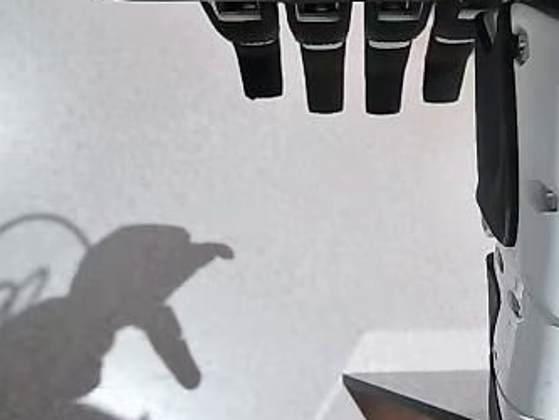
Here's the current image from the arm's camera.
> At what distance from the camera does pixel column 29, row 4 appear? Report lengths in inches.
25.1 inches from the camera.
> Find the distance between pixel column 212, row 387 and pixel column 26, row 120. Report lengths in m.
roughly 0.331 meters
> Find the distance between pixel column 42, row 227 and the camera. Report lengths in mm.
It's about 574 millimeters away.
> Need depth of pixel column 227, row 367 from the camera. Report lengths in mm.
Depth: 586 millimeters.
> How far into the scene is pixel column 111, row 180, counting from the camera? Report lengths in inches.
It's 23.9 inches away.
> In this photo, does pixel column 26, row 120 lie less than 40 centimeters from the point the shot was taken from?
Nope.
